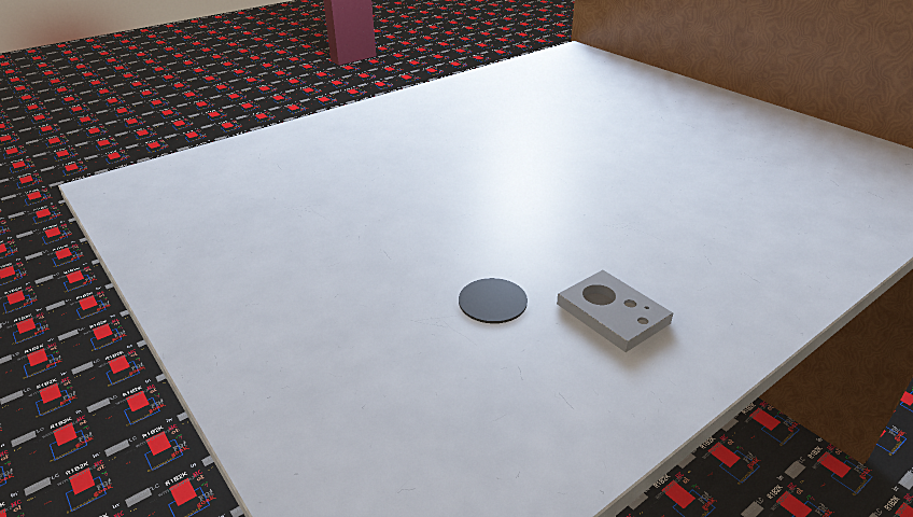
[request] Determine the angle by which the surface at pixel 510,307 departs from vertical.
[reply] about 90 degrees
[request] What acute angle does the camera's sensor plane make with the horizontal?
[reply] about 55 degrees
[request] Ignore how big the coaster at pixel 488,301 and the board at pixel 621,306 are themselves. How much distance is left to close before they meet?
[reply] about 3.8 cm
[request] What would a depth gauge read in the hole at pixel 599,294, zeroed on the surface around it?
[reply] about 1.4 cm
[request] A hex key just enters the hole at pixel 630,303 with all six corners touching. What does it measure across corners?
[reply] about 1.5 cm
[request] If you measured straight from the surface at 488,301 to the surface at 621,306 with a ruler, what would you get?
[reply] about 16.6 cm
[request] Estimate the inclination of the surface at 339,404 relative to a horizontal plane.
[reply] about 0 degrees
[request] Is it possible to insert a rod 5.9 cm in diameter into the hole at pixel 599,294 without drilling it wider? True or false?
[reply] false
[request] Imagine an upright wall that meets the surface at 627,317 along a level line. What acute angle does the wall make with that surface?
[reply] about 90 degrees
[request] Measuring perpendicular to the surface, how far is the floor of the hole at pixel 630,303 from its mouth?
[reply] about 0.5 cm
